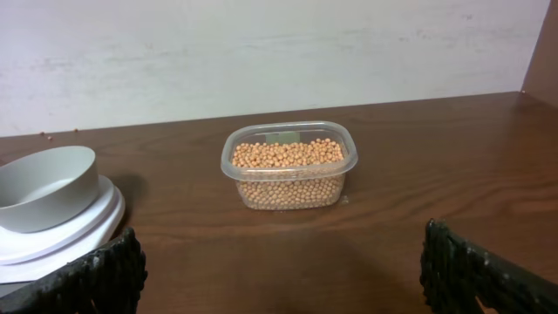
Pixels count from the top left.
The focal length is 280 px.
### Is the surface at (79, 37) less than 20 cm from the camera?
No.

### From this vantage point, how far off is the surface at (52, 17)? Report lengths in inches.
~20 in.

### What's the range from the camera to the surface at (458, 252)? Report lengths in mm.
~74 mm.

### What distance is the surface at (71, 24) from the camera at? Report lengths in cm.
~51 cm.

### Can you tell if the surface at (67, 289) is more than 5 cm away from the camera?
Yes.

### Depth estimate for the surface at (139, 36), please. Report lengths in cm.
~53 cm.

